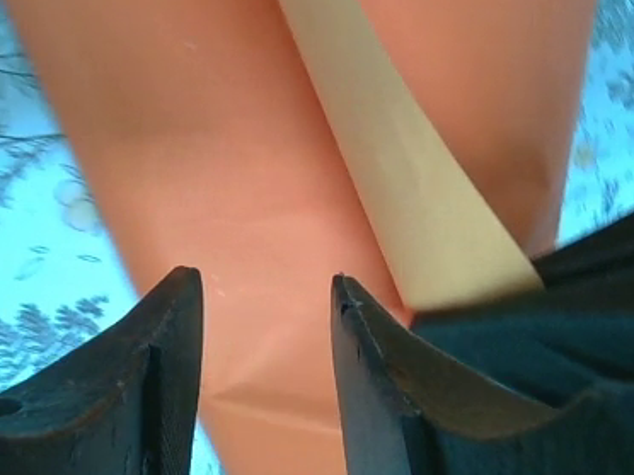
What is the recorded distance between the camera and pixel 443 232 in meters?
0.194

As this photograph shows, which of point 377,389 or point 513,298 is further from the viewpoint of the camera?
point 513,298

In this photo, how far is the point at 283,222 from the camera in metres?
0.240

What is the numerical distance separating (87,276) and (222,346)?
0.182 ft

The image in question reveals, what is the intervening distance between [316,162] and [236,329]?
0.217 feet

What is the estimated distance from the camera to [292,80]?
229mm

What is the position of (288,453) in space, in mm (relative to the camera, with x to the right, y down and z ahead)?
(-11, 83, 263)

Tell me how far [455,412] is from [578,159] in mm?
289

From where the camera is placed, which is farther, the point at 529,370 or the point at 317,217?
the point at 317,217

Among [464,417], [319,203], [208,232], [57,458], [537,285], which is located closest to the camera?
[57,458]

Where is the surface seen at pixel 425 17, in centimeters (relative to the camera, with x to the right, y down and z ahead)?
(4.1, -8.4, 25.5)

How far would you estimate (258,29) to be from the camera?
21.7cm

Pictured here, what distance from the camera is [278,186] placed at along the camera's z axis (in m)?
0.236

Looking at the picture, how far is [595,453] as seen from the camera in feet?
0.126

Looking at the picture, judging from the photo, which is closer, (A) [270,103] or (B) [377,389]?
(B) [377,389]

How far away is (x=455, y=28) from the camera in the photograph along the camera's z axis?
0.264 meters

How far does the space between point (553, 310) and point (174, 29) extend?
13.8cm

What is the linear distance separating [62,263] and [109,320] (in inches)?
1.01

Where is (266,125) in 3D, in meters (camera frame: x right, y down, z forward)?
(-0.017, -0.039, 0.227)

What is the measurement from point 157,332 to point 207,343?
0.130 meters

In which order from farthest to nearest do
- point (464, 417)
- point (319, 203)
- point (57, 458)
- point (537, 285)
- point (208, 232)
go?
point (319, 203)
point (208, 232)
point (537, 285)
point (464, 417)
point (57, 458)

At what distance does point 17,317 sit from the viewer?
7.66 inches

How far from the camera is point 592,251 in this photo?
198 millimetres
